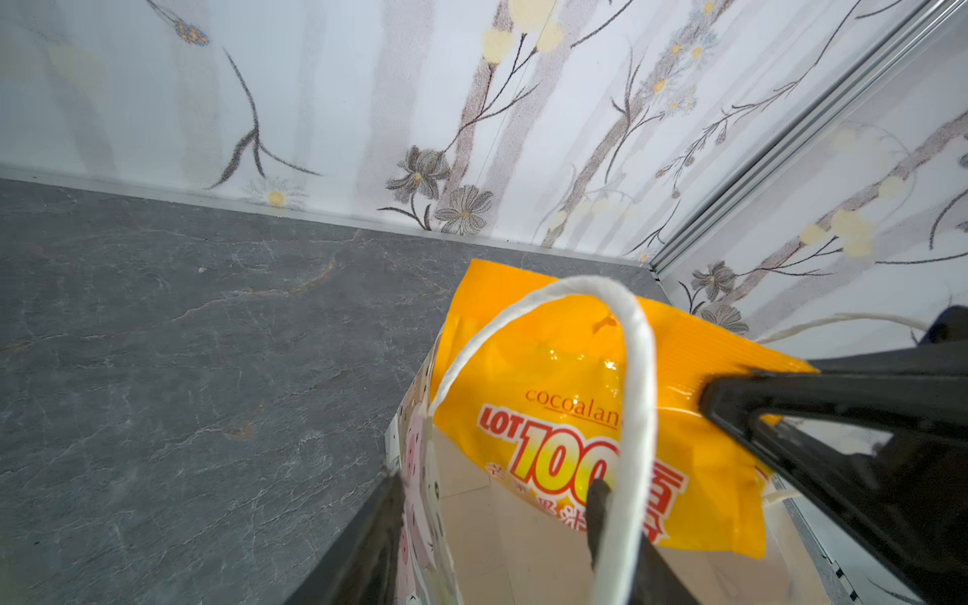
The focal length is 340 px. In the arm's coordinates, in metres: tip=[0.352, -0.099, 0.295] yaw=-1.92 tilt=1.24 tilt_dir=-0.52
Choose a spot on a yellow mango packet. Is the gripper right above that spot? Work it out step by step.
Yellow mango packet: pixel (529, 412)
Spot straight below the gripper: (436, 527)
Offset right in the picture ≈ 0.024 m
Offset up in the picture ≈ 0.033 m
Picture right, in the arm's axes = (cos(yaw), sin(yaw)) = (cos(-1.92), sin(-1.92)) = (-0.342, -0.940)
Picture up, in the arm's axes = (-sin(yaw), cos(yaw)) = (0.940, -0.342)
Move = offset right × picture right + offset up × picture up = 0.024 × (-0.342, -0.940) + 0.033 × (0.940, -0.342) = (0.023, -0.034) m
Goal = tip + move = (0.352, -0.099) + (0.023, -0.034) = (0.375, -0.133) m
Length of the move = √(0.023² + (-0.034)²) = 0.041 m
Lined up (within 0.02 m)? 0.041 ≥ 0.02, so no
